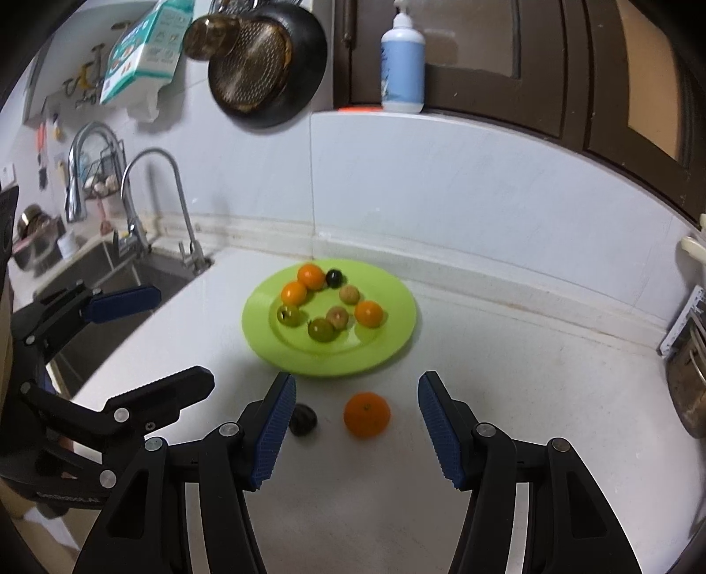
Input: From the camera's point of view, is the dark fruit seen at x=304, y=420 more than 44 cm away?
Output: No.
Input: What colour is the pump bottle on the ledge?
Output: Blue and white
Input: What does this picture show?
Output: Black gripper jaws reach over a kitchen counter with small round fruits, some on a plate and two on the counter, near a sink with hanging pans above.
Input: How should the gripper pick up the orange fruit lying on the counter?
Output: Close the jaws gently around its sides so it isn't squashed, then lift it straight up.
